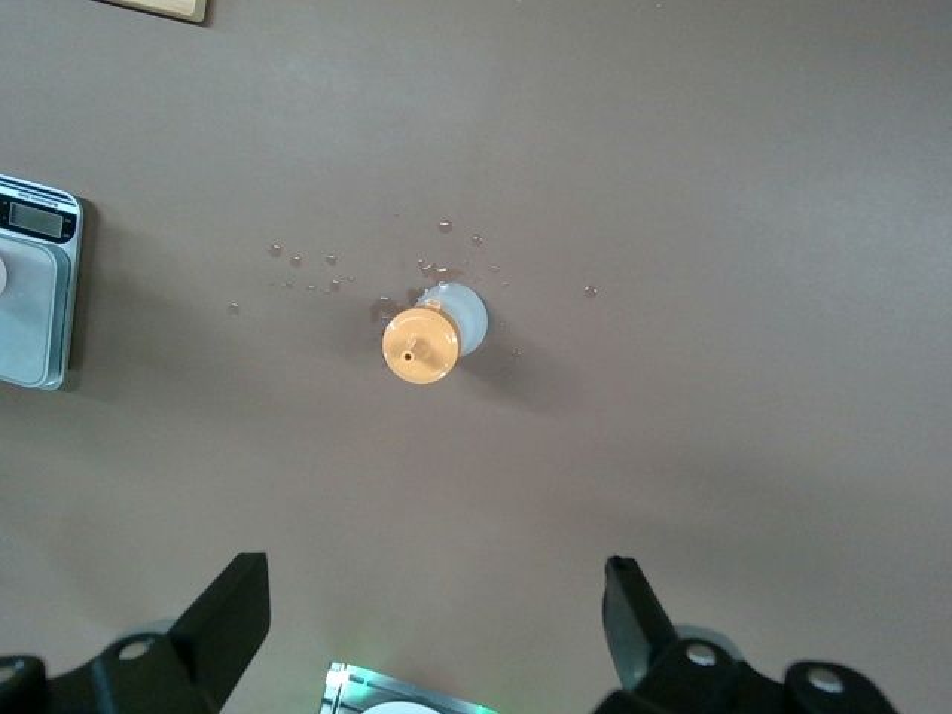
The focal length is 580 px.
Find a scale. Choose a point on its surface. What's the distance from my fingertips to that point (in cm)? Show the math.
Where the fingertips would meet: at (441, 569), depth ≈ 16.4 cm
Scale: at (40, 219), depth ≈ 55.7 cm
Ahead = object depth − fingertip depth = 55.7 − 16.4 = 39.3 cm
Right of the fingertips ≈ -41.8 cm
Down from the fingertips ≈ -19.7 cm
Straight-line distance = √(ahead² + right² + down²) = √(39.3² + (-41.8)² + (-19.7)²) = 60.7 cm
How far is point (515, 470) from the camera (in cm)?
57.4
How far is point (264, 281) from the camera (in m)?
0.565
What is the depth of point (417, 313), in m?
0.395
